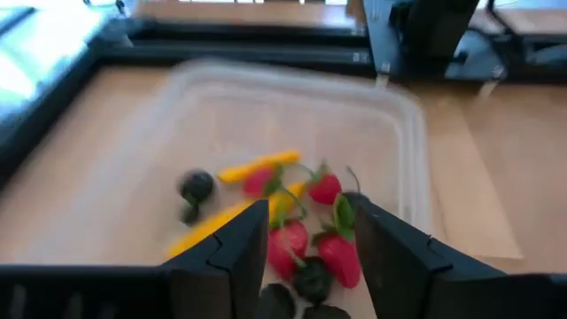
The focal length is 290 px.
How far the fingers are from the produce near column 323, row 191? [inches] 3.7 in
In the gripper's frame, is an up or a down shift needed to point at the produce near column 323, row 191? down
